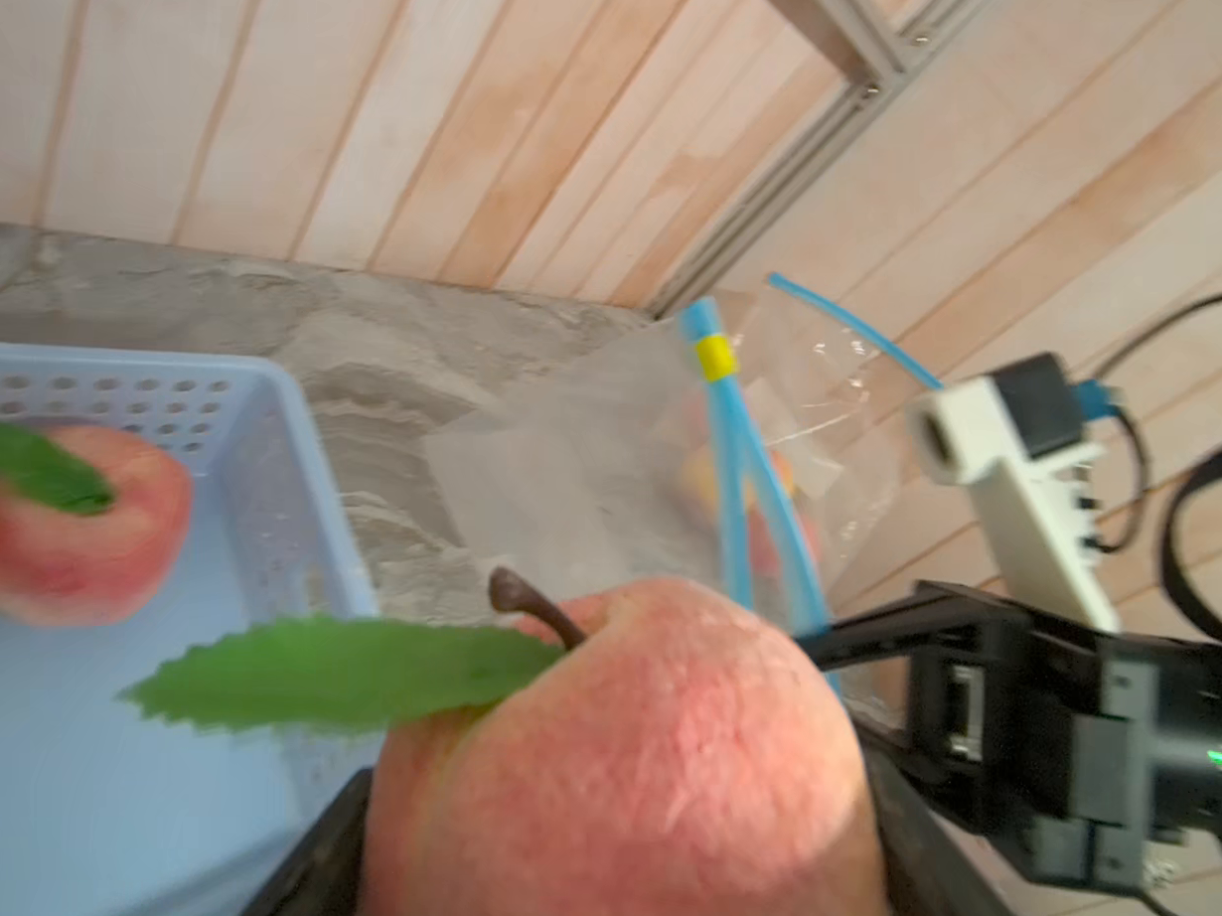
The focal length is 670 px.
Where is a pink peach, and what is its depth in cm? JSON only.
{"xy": [619, 789], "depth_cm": 6.9}
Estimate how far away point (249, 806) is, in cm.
28.9
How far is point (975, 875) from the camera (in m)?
0.069
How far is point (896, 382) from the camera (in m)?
0.706
